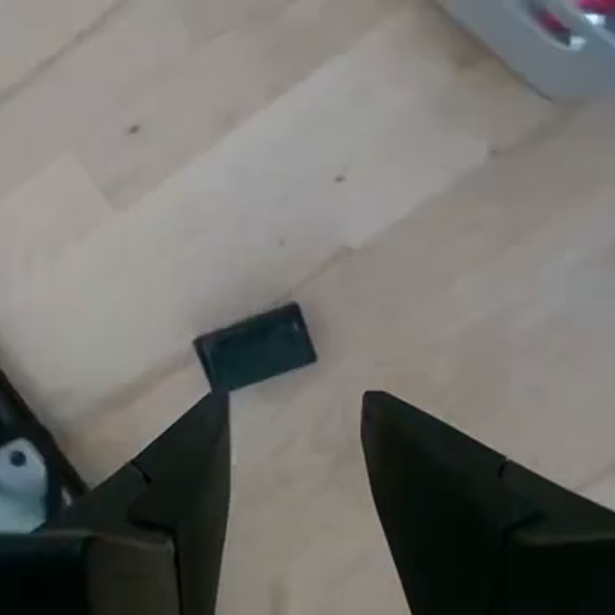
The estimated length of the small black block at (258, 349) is 2.4 inches.
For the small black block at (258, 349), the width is 1.4 inches.
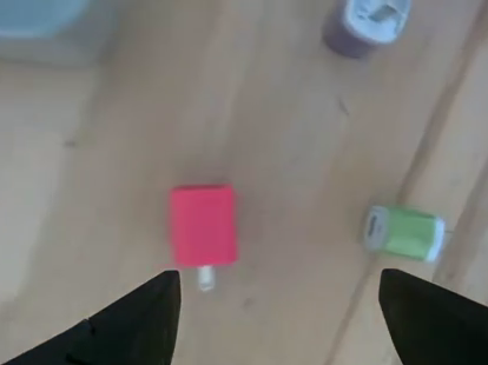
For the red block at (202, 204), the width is 1.2 inches.
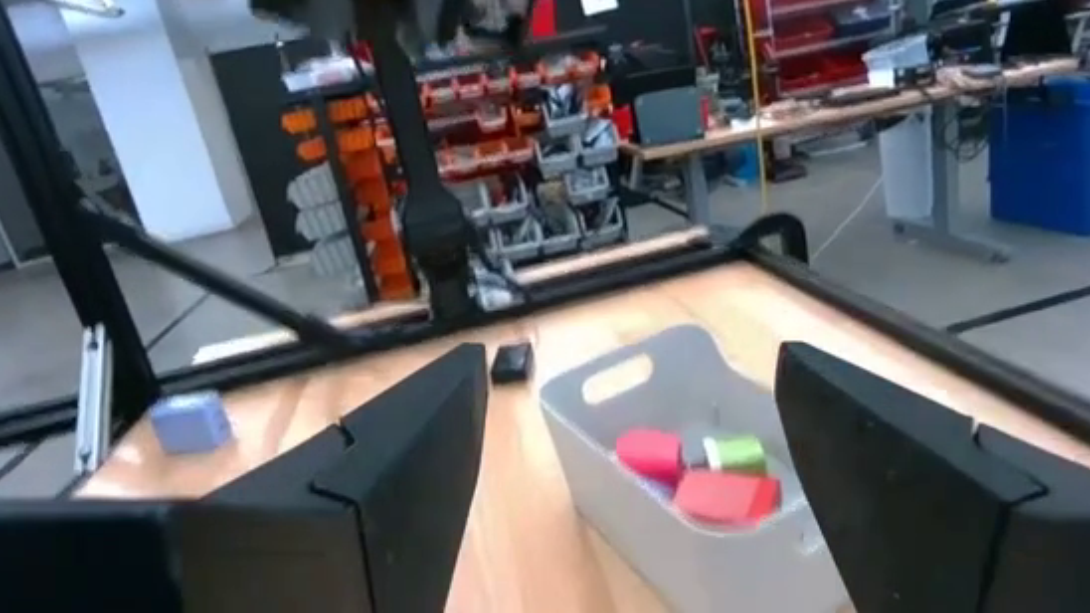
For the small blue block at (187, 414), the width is 2.5 inches.
